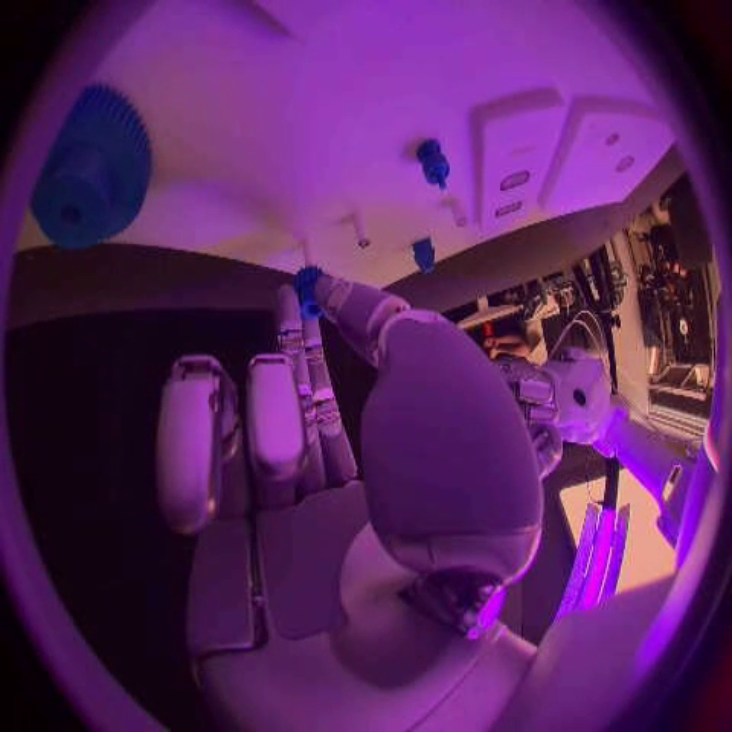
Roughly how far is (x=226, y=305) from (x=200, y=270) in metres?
0.07

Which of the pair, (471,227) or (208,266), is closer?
(208,266)

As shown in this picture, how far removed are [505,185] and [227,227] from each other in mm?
183

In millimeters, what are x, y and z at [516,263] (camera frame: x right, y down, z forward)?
(286, -152, 294)

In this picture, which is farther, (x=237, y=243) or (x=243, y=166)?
(x=237, y=243)

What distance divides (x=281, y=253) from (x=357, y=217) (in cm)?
6.1

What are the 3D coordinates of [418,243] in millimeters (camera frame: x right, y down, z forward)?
(55, -94, 176)

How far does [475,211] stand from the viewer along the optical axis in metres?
0.14

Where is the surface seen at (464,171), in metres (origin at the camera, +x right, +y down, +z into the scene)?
(0.066, -0.099, 0.098)

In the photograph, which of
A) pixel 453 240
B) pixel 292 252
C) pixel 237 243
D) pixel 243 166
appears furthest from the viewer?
pixel 453 240

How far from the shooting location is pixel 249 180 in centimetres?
7.4

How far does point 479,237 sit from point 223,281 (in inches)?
10.20

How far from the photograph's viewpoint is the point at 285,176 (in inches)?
3.17

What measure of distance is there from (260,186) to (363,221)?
7.6 cm

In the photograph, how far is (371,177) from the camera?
97 mm

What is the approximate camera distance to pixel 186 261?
0.347 feet

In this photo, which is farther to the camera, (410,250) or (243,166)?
(410,250)

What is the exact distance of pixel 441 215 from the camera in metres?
0.14

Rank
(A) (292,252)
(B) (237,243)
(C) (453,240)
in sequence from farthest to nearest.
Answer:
(C) (453,240)
(A) (292,252)
(B) (237,243)

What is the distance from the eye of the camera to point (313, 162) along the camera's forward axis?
78mm

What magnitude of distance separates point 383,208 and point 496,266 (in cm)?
28.4

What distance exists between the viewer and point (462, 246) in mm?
203

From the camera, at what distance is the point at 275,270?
168 mm
